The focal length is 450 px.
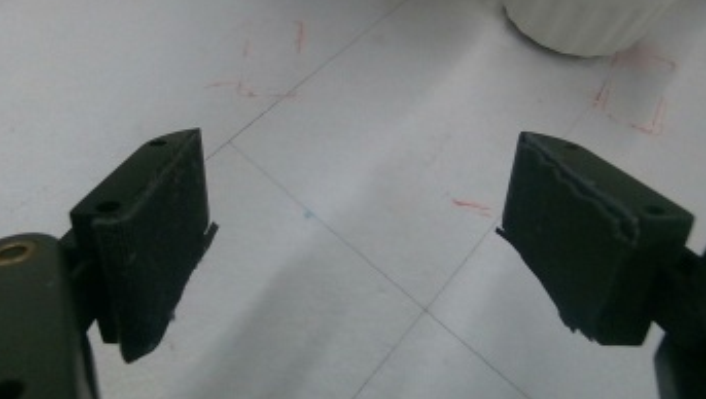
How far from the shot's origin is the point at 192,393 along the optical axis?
0.125 meters

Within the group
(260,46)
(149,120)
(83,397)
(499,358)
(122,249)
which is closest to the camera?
(83,397)

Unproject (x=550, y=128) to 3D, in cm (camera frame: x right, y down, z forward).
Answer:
(7.7, -2.8, 17.9)

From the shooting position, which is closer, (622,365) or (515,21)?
(622,365)

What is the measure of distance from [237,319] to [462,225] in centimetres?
8.1

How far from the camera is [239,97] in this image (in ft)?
0.576

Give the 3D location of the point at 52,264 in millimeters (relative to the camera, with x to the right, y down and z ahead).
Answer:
(-48, 10, 68)

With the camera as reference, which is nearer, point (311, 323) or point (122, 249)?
point (122, 249)

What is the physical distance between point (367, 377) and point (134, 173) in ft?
0.288

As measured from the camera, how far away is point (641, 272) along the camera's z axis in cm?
7.5

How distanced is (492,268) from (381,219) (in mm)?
40

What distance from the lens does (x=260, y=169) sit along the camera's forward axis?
0.161 meters

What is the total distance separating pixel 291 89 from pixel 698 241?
0.513 feet

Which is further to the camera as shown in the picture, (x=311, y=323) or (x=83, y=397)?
(x=311, y=323)

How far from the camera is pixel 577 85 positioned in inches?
7.50

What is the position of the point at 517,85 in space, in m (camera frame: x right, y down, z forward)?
(0.068, -0.047, 0.188)

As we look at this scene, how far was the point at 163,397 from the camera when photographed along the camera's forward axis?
124mm

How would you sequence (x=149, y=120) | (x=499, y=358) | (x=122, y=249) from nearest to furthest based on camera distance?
(x=122, y=249), (x=499, y=358), (x=149, y=120)

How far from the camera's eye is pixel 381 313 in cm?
14.1

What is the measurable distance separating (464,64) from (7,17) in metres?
0.200

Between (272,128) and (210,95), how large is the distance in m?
0.030

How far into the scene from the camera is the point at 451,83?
18.7 cm

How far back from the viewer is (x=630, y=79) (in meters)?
0.193
